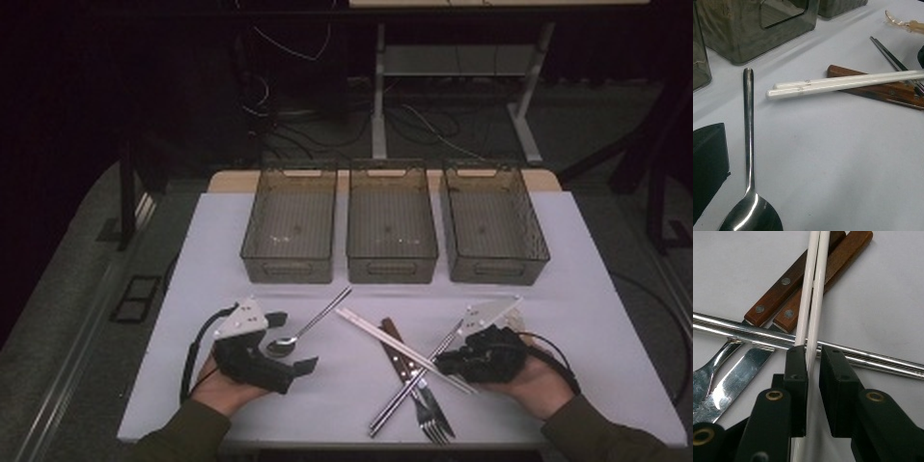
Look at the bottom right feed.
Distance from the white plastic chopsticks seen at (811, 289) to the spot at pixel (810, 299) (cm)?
0.7 cm
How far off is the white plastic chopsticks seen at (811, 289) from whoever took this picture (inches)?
4.8 in
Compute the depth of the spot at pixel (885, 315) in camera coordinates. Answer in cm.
13.8 cm
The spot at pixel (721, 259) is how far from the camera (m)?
0.168 m
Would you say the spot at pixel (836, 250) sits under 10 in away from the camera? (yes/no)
yes
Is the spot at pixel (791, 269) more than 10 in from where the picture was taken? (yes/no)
no
